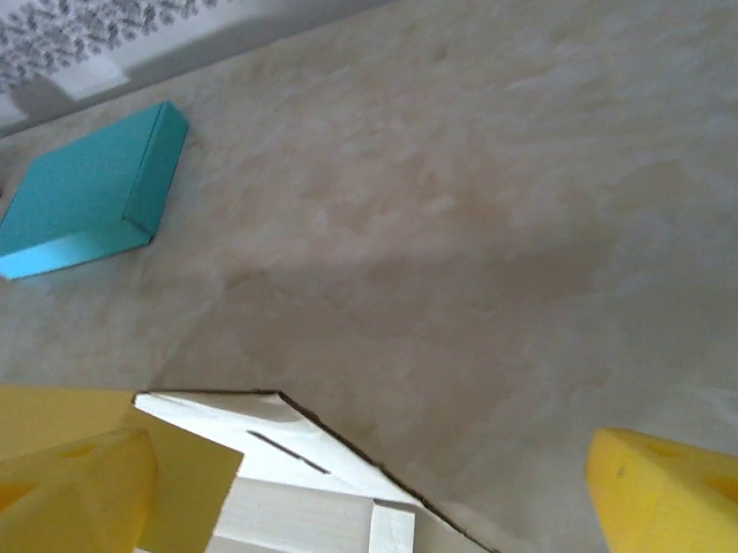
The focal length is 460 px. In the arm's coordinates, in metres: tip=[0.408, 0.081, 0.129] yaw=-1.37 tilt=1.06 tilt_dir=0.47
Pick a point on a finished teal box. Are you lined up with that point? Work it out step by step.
Finished teal box: at (88, 202)
Where the gripper would land if it went straight down: (492, 502)
Error right in the image ≈ -0.299 m
Error up in the image ≈ 0.239 m
Image right, in the arm's axes = (cos(yaw), sin(yaw)) = (cos(-1.37), sin(-1.37)) = (0.199, -0.980)
Image up, in the arm's axes = (-sin(yaw), cos(yaw)) = (0.980, 0.199)
Move = error right × image right + error up × image up = -0.299 × (0.199, -0.980) + 0.239 × (0.980, 0.199) = (0.175, 0.341) m
Goal = tip + move = (0.408, 0.081) + (0.175, 0.341) = (0.583, 0.422) m
Distance to move = √(0.175² + 0.341²) = 0.383 m
Lined up (within 0.02 m)? 0.383 ≥ 0.02, so no
